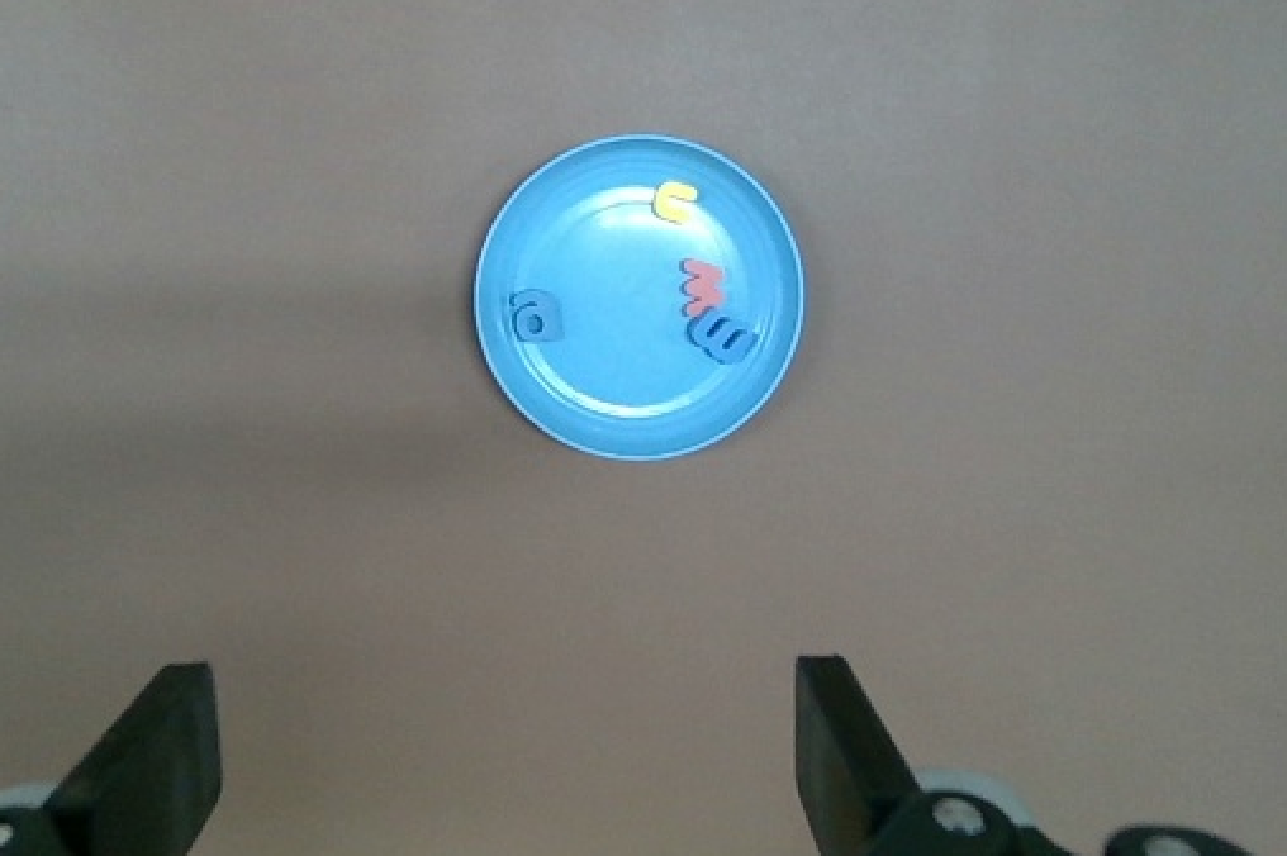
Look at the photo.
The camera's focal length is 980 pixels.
the blue plate near x=637, y=305 width across: 7.8in
